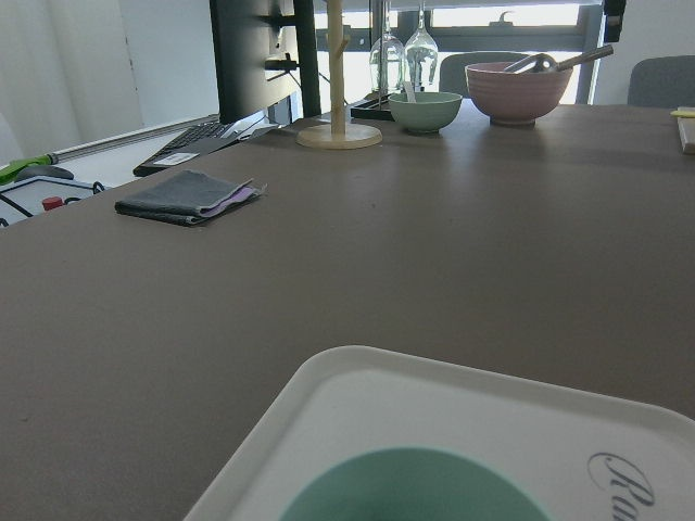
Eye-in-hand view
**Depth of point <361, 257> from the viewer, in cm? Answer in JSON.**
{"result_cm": 45.8}

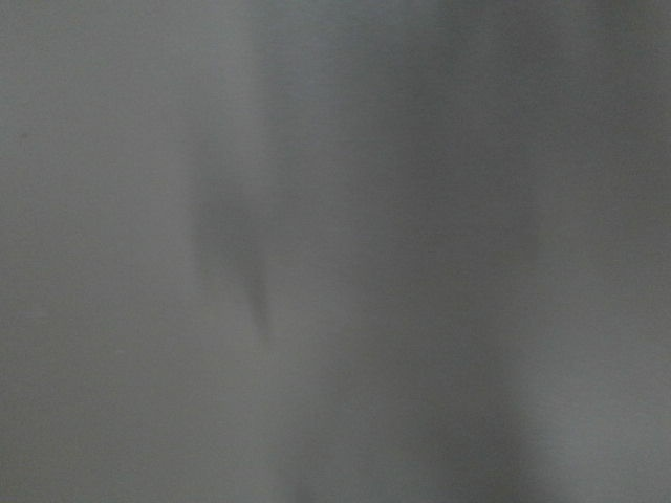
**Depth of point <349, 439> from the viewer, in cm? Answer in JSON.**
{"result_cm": 23.4}

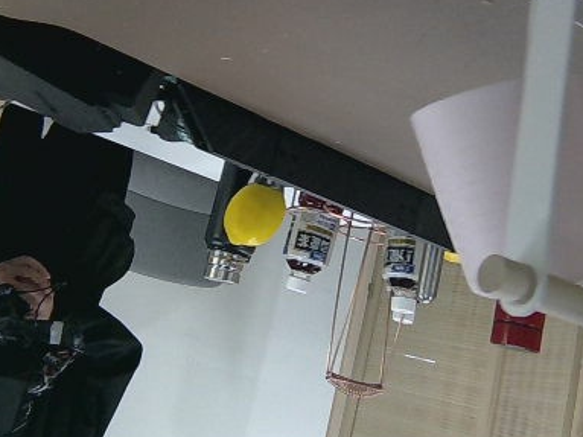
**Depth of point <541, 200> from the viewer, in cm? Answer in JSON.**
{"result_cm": 23.3}

